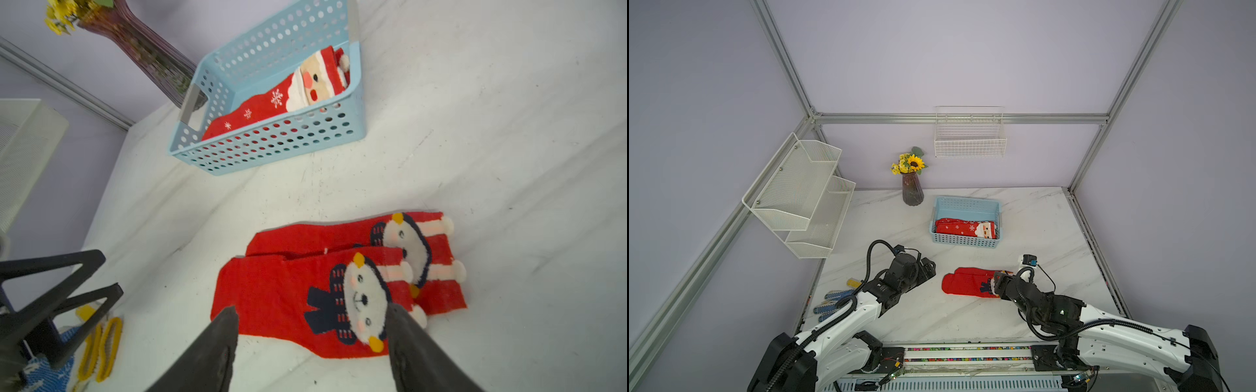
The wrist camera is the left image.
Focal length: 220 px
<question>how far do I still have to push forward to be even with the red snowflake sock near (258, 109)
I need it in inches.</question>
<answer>about 11.2 inches</answer>
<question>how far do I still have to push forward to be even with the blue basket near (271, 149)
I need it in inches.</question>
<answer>about 9.4 inches</answer>
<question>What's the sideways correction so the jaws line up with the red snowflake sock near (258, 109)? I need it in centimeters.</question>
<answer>8.0 centimeters left</answer>
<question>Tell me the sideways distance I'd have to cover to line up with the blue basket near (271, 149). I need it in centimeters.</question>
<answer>5.6 centimeters left</answer>
